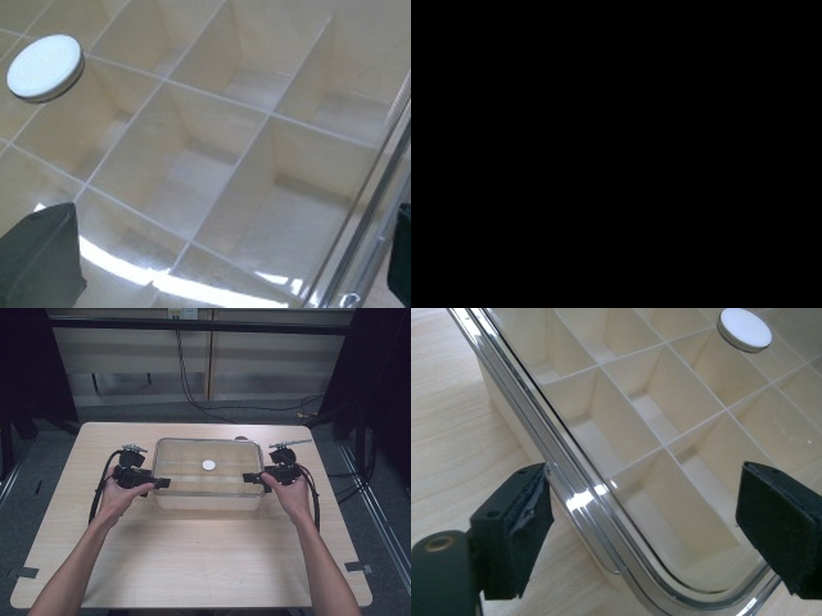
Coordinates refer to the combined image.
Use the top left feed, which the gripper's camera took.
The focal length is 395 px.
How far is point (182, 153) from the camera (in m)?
0.222
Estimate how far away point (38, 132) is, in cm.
20.5
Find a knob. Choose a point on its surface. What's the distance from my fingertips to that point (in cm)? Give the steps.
Where the fingertips would meet: pixel (229, 221), depth ~ 11.2 cm
Knob: pixel (44, 68), depth ~ 16.4 cm
Ahead = object depth - fingertip depth = 16.4 - 11.2 = 5.2 cm
Right of the fingertips ~ -7.3 cm
Down from the fingertips ~ -6.1 cm
Distance = sqrt(ahead**2 + right**2 + down**2) = sqrt(5.2**2 + (-7.3)**2 + (-6.1)**2) = 10.8 cm
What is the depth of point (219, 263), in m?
0.149
